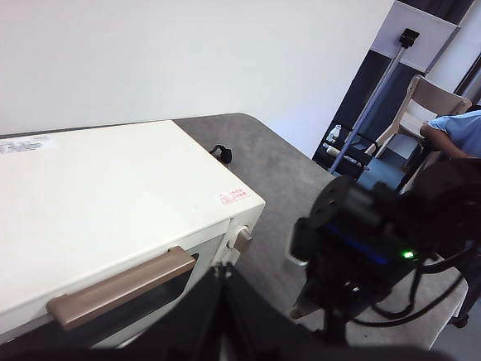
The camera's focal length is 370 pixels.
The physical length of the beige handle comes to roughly 134mm.
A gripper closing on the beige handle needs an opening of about 24mm.
